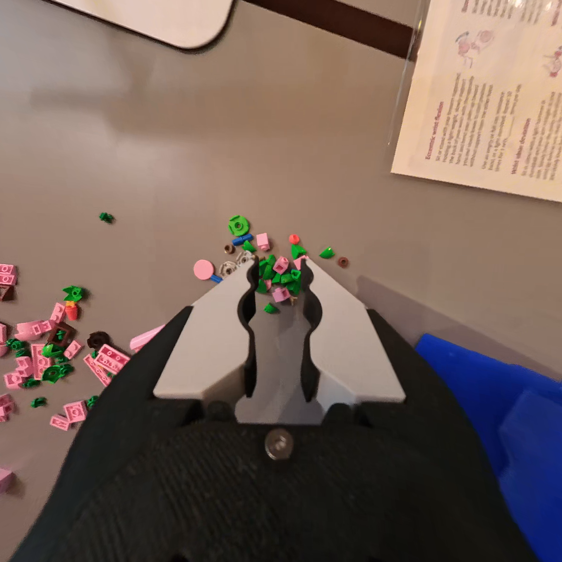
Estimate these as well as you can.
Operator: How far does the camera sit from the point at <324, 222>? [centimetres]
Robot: 18.1
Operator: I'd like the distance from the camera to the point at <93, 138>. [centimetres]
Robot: 18.7
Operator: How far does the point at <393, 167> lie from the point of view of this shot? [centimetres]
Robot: 17.2
